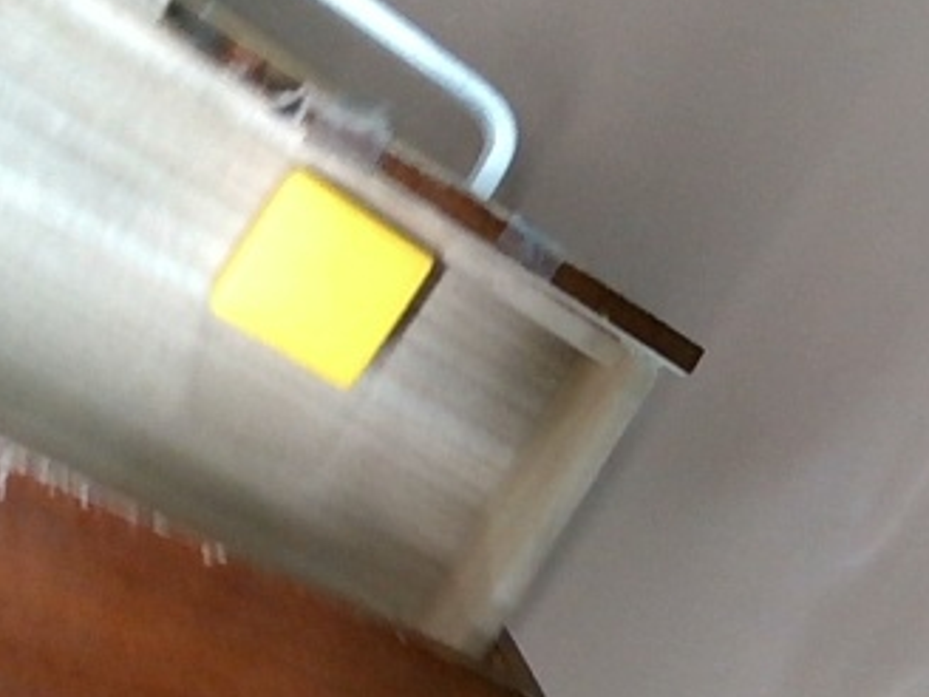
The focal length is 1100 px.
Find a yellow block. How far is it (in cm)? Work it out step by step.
Pixel: (324, 279)
Edges: (249, 233), (393, 329)
Span in the image = √((393 − 249)² + (329 − 233)²) = 173 px
Real span ≈ 5.1 cm
Distance = focal length × real span ÷ span in the image = 1100 × 5.1 ÷ 173 = 32.4 cm
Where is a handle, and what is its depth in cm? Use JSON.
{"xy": [454, 80], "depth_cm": 48.8}
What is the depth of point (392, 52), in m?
0.477
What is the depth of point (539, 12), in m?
0.492
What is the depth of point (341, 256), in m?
0.331
